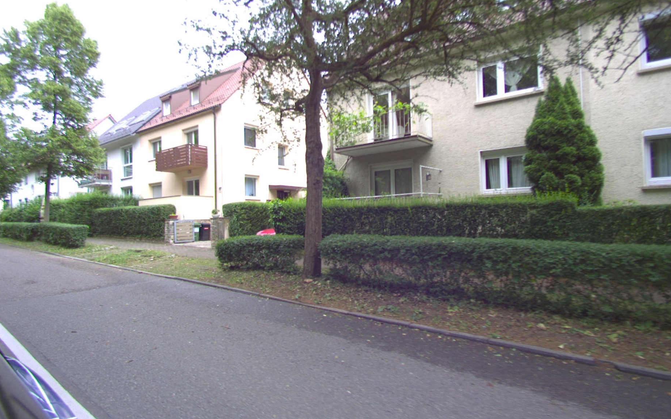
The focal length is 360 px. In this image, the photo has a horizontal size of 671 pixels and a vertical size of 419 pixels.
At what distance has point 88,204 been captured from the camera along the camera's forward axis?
22.4 metres

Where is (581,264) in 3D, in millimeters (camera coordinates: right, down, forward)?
(2905, 629, 4364)

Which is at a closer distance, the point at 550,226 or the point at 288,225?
the point at 550,226

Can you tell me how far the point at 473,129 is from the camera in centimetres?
1175

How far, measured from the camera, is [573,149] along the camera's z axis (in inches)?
361

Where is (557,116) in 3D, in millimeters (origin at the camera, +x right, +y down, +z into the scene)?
(5716, -2351, 9463)

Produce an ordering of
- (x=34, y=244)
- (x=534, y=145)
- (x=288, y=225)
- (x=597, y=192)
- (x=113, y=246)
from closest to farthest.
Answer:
(x=597, y=192) → (x=534, y=145) → (x=288, y=225) → (x=113, y=246) → (x=34, y=244)

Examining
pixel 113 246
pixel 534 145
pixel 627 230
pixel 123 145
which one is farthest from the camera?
pixel 123 145

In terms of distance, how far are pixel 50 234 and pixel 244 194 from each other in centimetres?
913

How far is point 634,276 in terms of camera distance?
4.12m

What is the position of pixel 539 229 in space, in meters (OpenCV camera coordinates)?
(4.44, 0.42, 8.01)

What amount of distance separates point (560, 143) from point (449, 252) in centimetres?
609

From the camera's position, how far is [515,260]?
4.84 m

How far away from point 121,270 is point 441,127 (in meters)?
10.7

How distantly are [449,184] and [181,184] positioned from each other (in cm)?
1610

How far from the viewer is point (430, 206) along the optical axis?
9.43m

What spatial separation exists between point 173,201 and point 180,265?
376 inches

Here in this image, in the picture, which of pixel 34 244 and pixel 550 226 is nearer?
pixel 550 226

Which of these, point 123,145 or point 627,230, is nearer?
point 627,230

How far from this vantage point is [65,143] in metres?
18.9

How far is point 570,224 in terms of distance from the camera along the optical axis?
7672 millimetres

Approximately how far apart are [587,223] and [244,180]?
55.5ft

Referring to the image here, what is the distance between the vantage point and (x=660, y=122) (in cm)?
915
